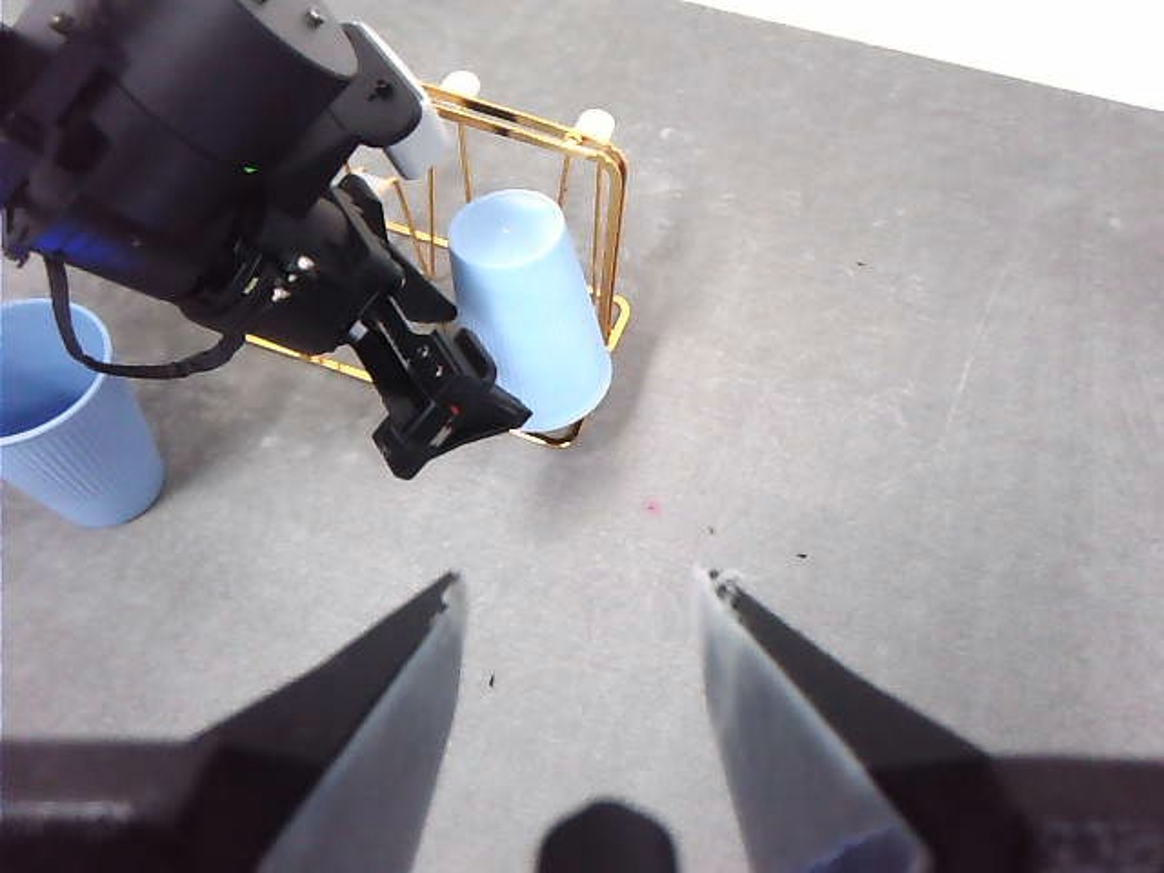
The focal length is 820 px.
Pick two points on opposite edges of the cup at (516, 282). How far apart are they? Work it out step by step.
Actual size ≈ 13.0 cm
Endpoints: (488, 196), (565, 427)
Size in the image = √((565 − 488)² + (427 − 196)²) = 243 px
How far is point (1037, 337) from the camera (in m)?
0.562
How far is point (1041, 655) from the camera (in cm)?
44.0
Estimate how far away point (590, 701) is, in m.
0.410
